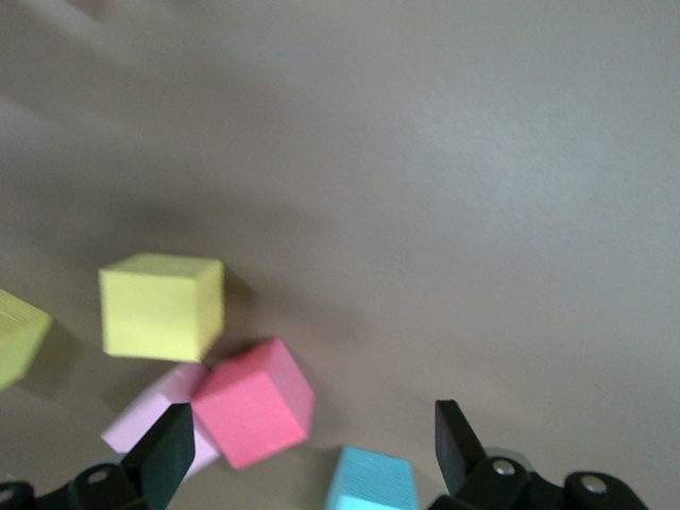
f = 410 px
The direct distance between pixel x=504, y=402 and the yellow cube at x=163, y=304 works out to 28.0 centimeters.
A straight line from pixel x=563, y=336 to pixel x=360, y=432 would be 18.6 centimeters long.
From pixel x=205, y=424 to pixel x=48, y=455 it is 19.1 centimeters.
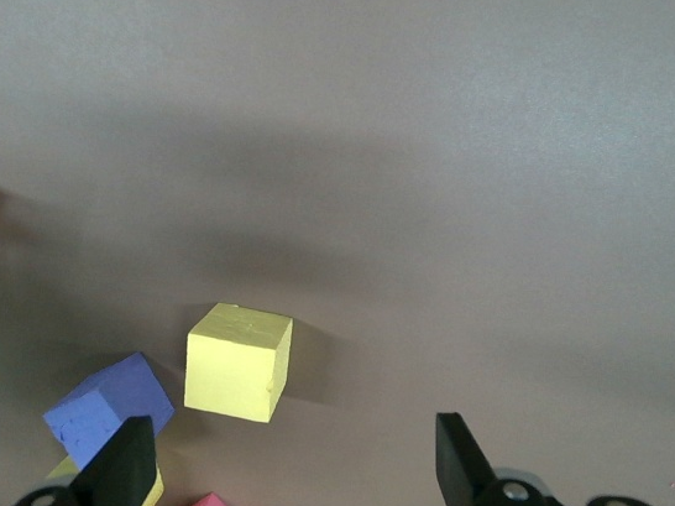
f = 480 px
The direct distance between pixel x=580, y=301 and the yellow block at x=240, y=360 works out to 24.5 centimeters.
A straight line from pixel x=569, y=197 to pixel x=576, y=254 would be 4.1 centimeters long.
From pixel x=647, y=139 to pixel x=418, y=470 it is 30.1 centimeters.
